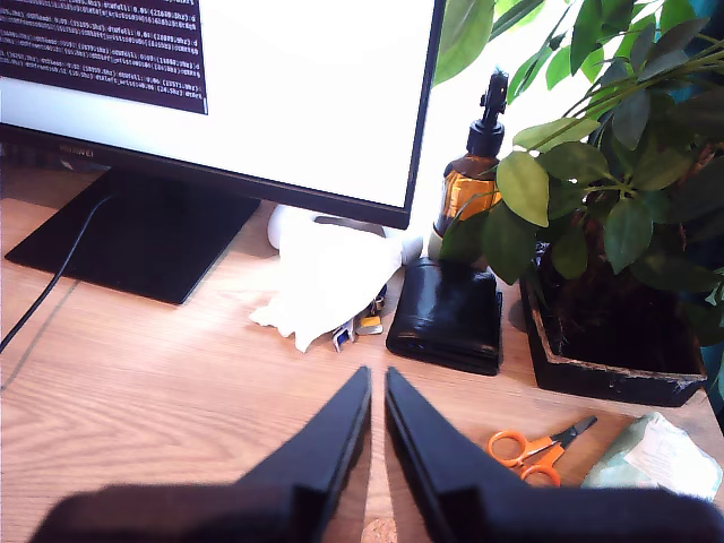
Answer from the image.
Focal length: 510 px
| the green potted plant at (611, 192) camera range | 12.3 inches |
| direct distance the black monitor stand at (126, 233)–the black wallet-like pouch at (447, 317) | 13.1 inches |
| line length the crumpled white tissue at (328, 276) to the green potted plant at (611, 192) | 9.1 inches |
